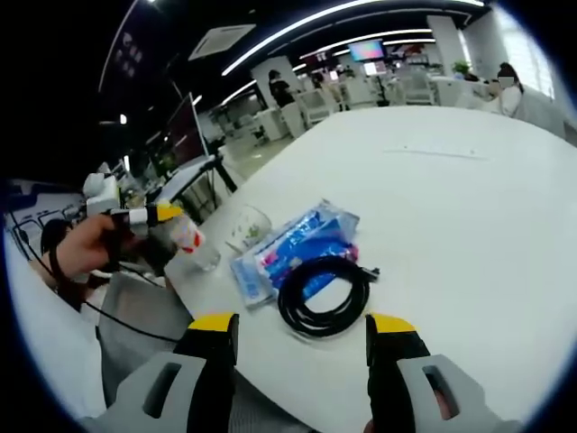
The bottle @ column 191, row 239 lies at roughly 326mm from the camera.
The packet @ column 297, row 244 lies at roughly 275mm from the camera.
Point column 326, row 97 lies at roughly 2422mm from the camera.
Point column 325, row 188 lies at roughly 427mm from the camera.
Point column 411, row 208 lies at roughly 282mm from the camera.
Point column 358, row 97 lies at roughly 3585mm from the camera.
